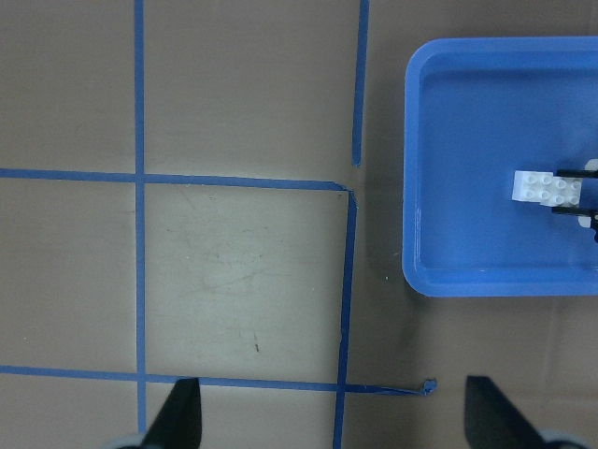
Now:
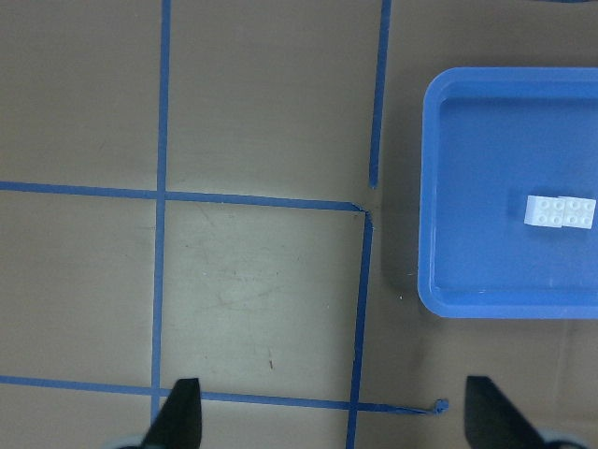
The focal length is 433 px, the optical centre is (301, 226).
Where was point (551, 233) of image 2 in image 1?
[538, 208]
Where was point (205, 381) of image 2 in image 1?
[190, 366]
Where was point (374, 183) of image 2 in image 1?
[357, 162]
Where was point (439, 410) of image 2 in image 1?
[427, 390]
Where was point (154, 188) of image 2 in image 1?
[133, 171]
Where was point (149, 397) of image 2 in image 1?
[135, 383]
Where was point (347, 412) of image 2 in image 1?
[334, 393]
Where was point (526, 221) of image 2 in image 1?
[513, 196]
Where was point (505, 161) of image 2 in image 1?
[491, 136]
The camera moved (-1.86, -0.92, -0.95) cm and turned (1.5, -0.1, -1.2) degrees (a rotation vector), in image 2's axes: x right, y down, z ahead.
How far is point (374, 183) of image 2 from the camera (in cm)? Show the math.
Match in image 1: (357, 162)
Lens distortion: small
With the camera's turn undone = (357, 162) rotated by (-1.5, 0.1, 1.2) degrees = (359, 175)
Parallax in x = 359 - 374 = -15 px
Pixels from centre = 359 - 301 = 58 px
Depth = (focal length * move right - pixels from centre * move ahead) / parallax = (433 * (-1.86) - 58 * (-0.95)) / (-15) = (-805.38 - (-55.1)) / (-15) = -750.28 / (-15) = 50.0 cm
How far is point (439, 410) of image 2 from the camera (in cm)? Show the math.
Match in image 1: (427, 390)
Lens distortion: small
With the camera's turn undone = (427, 390) rotated by (-1.5, 0.1, 1.2) degrees = (426, 406)
Parallax in x = 426 - 439 = -13 px
Pixels from centre = 426 - 301 = 125 px
Depth = (focal length * move right - pixels from centre * move ahead) / parallax = (433 * (-1.86) - 125 * (-0.95)) / (-13) = (-805.38 - (-118.75)) / (-13) = -686.63 / (-13) = 52.8 cm
